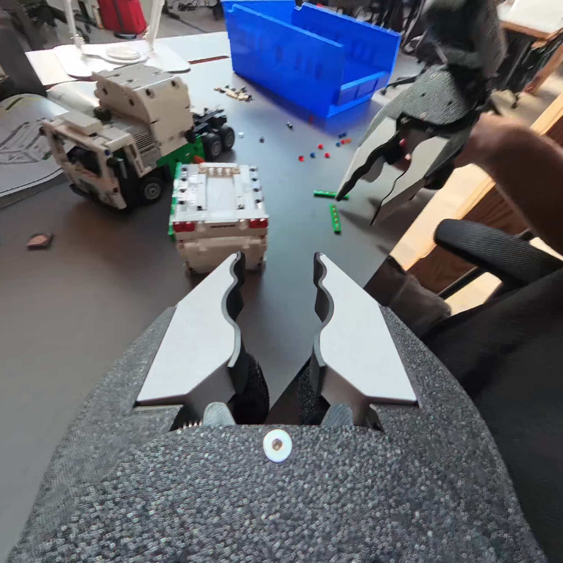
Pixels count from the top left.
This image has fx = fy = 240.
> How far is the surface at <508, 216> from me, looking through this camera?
Approximately 650 millimeters.
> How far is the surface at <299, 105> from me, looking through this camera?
Approximately 472 millimeters.
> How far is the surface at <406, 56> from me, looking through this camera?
Approximately 3450 millimeters.
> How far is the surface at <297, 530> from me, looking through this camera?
Approximately 39 millimeters.
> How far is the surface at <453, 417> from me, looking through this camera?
Approximately 58 millimeters.
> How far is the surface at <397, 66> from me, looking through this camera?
Approximately 3180 millimeters.
